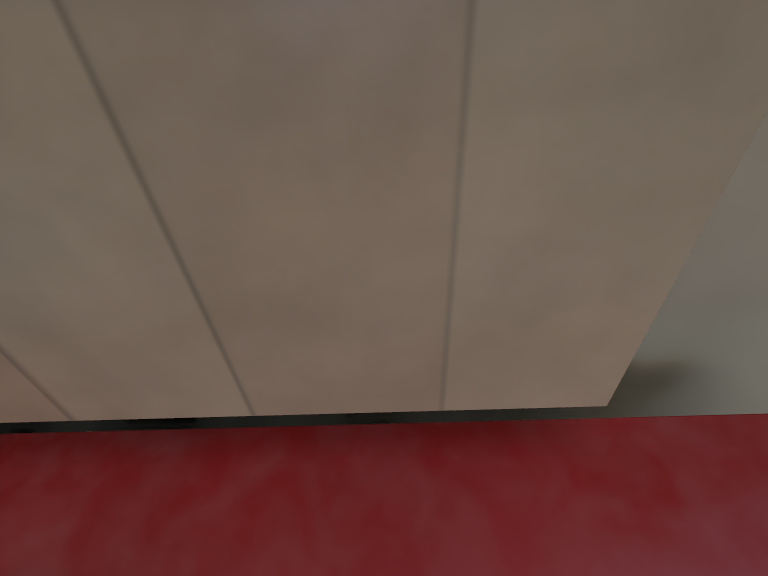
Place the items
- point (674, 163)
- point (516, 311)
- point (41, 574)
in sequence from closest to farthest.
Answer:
point (674, 163)
point (516, 311)
point (41, 574)

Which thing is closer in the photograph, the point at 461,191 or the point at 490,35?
the point at 490,35

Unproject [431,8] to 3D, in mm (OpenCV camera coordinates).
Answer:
(16, -95, 130)

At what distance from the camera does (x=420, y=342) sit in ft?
0.77

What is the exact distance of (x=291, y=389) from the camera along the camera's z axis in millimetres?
265

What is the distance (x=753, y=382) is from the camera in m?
0.43

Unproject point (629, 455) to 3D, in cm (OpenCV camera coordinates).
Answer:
(19.0, 12.9, 29.4)

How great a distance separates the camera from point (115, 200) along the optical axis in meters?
0.17

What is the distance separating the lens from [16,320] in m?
0.22

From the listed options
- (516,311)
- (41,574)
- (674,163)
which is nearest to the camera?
(674,163)

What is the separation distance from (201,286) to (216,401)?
0.11 meters

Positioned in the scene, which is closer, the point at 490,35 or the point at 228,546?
the point at 490,35

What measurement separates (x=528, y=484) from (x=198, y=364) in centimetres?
24.9

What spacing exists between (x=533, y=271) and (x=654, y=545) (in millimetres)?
207

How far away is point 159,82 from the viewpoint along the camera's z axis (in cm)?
14.4

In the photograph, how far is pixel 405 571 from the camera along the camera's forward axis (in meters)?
0.24

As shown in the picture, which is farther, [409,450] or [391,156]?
[409,450]

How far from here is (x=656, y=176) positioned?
167mm

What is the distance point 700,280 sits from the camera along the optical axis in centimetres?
34.2

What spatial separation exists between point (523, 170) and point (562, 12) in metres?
0.06

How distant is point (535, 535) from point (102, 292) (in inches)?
12.13

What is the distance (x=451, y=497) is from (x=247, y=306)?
0.656 ft

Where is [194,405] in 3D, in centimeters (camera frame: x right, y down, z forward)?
(-13.8, 8.6, 27.7)
